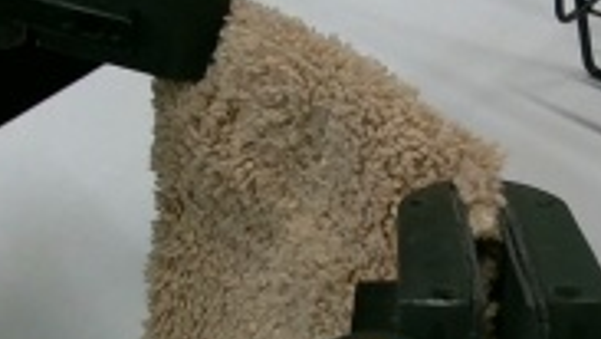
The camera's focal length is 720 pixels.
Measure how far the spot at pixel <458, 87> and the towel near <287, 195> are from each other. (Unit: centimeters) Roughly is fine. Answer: 18
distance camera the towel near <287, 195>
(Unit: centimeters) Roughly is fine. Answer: 16
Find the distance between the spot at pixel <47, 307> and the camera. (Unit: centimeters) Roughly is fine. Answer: 30
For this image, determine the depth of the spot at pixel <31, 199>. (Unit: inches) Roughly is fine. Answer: 14
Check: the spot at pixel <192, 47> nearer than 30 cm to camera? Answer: Yes
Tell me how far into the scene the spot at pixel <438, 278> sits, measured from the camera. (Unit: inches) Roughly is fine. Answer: 3
